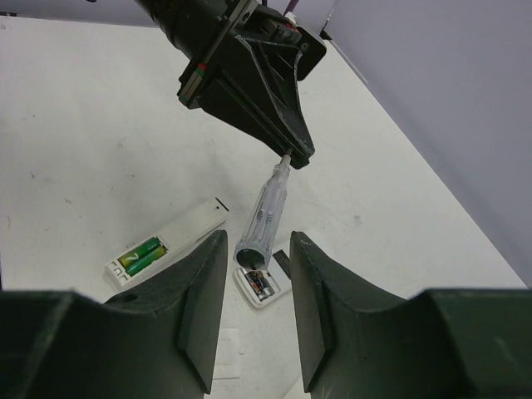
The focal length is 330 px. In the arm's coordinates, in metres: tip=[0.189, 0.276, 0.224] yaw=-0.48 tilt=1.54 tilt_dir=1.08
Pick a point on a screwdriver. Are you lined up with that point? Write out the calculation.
Screwdriver: pixel (253, 247)
Spot straight below the gripper: (257, 239)
Error right in the picture: about -0.007 m
Error up in the picture: about -0.016 m
Picture right, in the arm's axes = (cos(yaw), sin(yaw)) = (cos(-0.48), sin(-0.48)) = (0.887, -0.462)
Picture up, in the arm's axes = (-sin(yaw), cos(yaw)) = (0.462, 0.887)
Move = error right * picture right + error up * picture up = -0.007 * (0.887, -0.462) + (-0.016) * (0.462, 0.887) = (-0.014, -0.011) m
Goal = tip + move = (0.189, 0.276) + (-0.014, -0.011) = (0.175, 0.265) m
Length of the move = sqrt((-0.014)^2 + (-0.011)^2) = 0.018 m
Lined up (within 0.02 m)? 0.018 < 0.02, so yes
